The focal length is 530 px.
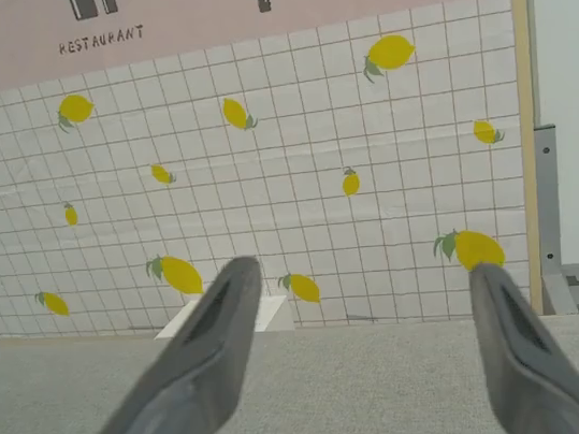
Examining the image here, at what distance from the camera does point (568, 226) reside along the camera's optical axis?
979 mm

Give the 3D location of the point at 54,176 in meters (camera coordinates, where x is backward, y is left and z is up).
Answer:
(-1.094, 0.458, 0.078)

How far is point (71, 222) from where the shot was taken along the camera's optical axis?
3.696 feet

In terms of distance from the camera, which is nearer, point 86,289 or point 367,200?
point 367,200

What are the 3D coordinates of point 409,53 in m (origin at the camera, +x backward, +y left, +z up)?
(-0.803, -0.185, 0.250)

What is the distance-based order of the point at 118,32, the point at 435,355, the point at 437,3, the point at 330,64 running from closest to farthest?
1. the point at 435,355
2. the point at 437,3
3. the point at 330,64
4. the point at 118,32

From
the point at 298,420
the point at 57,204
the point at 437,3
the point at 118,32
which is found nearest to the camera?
the point at 298,420

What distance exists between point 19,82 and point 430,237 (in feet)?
2.640

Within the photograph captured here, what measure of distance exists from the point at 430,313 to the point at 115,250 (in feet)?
2.099

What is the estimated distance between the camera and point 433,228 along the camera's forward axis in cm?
88.6

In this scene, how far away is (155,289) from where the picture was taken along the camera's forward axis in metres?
1.126

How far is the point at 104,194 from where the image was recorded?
3.522ft

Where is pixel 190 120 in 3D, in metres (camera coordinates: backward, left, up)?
(-0.960, 0.170, 0.168)

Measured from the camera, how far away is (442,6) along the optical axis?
0.767 metres

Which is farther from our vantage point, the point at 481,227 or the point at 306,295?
the point at 306,295

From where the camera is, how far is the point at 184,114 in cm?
95.9

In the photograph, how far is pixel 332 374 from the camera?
39.1 centimetres

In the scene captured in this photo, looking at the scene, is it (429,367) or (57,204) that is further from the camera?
(57,204)

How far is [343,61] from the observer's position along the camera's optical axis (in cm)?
84.1

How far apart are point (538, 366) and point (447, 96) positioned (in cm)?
78.6

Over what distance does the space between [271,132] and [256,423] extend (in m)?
0.633

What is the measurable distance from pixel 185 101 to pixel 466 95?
476 mm

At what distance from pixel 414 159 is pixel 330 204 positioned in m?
0.168
